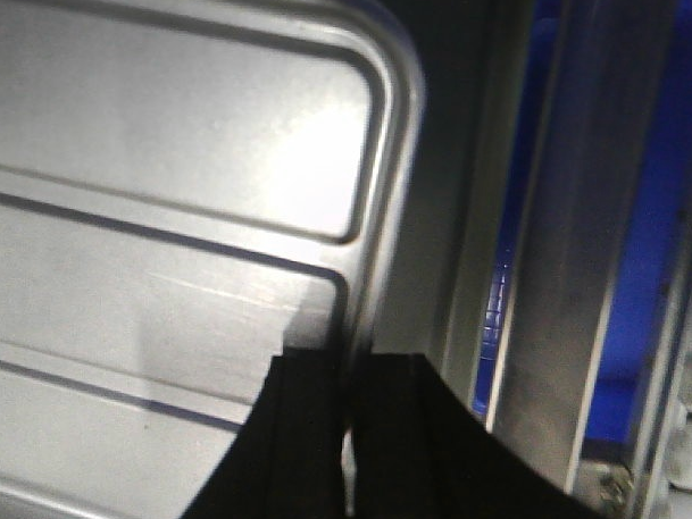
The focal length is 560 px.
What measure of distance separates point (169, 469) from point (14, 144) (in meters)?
0.087

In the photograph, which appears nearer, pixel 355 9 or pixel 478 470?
pixel 478 470

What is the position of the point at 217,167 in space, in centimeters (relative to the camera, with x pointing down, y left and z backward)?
(-2.0, 2.8, -12.0)

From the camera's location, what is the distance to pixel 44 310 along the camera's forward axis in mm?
136

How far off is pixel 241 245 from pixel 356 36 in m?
0.050

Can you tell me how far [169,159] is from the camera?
12.1 centimetres

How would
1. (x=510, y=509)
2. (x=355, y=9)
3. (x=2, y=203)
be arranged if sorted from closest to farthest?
(x=510, y=509)
(x=355, y=9)
(x=2, y=203)

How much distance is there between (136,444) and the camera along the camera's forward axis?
144 millimetres

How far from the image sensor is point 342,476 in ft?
0.262

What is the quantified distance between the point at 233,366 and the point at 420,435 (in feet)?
0.198

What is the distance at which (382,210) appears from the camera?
4.65 inches

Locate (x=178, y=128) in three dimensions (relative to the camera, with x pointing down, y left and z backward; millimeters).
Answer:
(-28, 36, -119)

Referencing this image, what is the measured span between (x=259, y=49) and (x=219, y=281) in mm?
51

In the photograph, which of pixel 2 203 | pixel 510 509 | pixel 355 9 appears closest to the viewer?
pixel 510 509

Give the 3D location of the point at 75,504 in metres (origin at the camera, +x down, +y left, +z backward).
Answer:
(0.067, 0.074, -0.154)

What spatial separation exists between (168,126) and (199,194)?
0.052ft

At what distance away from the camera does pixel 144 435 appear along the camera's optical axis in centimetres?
14.3

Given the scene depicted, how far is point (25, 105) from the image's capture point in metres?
0.121

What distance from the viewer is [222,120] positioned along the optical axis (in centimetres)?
11.8

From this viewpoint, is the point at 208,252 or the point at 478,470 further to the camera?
the point at 208,252

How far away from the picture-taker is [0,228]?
0.131 m

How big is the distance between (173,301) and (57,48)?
6.0 centimetres
